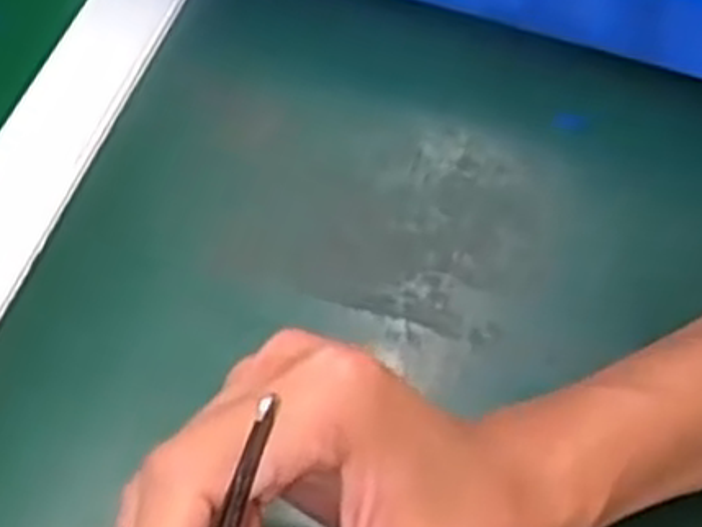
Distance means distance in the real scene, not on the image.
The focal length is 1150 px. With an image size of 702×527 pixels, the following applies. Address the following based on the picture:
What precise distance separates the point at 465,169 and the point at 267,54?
0.366 ft

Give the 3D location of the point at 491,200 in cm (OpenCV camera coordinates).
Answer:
(5.8, -2.6, 47.3)

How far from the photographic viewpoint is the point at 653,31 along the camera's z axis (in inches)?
19.93

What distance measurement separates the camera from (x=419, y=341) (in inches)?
17.02

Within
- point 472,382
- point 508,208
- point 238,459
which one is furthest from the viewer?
point 508,208

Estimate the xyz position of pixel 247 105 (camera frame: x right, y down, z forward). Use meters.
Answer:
(-0.046, -0.071, 0.508)

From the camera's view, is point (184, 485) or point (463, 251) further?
point (463, 251)

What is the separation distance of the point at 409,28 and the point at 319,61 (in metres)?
0.047

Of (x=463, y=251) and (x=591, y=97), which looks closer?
(x=463, y=251)

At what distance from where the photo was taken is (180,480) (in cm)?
27.6

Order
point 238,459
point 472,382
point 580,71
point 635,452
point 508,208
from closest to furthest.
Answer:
point 238,459 < point 635,452 < point 472,382 < point 508,208 < point 580,71

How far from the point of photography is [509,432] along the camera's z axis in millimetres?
338

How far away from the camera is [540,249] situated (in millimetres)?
462

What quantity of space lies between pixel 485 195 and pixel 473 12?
0.104 metres

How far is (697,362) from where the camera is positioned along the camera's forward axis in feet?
1.218

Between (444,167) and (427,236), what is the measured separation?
3.6 cm

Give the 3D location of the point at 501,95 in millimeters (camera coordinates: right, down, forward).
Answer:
(67, -75, 512)

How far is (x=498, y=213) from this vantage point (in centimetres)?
46.8

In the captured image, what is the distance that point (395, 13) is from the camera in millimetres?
539

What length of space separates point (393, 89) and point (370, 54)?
0.93 inches

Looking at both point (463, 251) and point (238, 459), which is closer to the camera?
point (238, 459)

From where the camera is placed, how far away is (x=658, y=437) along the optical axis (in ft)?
1.146
